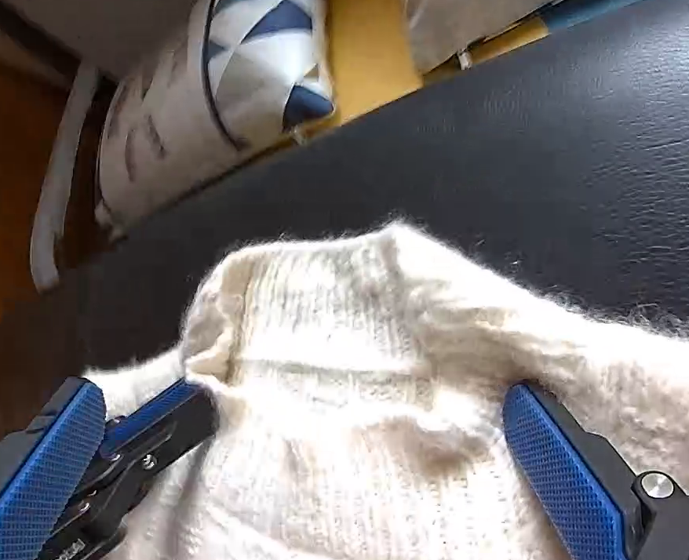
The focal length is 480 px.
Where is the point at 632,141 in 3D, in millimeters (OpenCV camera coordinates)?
(78, -34, 107)

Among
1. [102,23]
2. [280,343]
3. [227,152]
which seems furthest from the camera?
[102,23]

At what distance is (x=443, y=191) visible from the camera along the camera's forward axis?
14.8 cm

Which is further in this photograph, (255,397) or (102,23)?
(102,23)

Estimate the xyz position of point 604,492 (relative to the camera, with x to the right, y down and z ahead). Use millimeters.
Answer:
(47, 39, 72)

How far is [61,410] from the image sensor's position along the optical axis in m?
0.089

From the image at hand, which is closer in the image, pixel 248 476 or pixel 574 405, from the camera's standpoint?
pixel 574 405

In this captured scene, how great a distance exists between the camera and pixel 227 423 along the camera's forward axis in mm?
176

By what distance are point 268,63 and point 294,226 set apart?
0.335 metres

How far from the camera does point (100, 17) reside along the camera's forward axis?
689 mm

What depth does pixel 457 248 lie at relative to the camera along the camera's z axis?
0.460ft

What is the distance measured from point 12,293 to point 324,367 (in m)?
1.290

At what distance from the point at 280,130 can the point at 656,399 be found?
17.84 inches

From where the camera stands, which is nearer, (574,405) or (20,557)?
(20,557)

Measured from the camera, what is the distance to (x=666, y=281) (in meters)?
0.097

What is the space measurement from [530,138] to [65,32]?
3.104 ft

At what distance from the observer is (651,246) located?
0.101 metres

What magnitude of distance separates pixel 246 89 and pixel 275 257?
35.8 centimetres

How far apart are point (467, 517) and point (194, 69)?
1.819ft

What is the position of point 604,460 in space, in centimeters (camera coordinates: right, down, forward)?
(5.1, 3.6, 7.9)

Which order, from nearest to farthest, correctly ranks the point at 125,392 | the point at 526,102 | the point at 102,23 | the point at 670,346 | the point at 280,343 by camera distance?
the point at 670,346
the point at 526,102
the point at 280,343
the point at 125,392
the point at 102,23

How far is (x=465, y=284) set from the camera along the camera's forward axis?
0.388 ft

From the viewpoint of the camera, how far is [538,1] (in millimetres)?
318
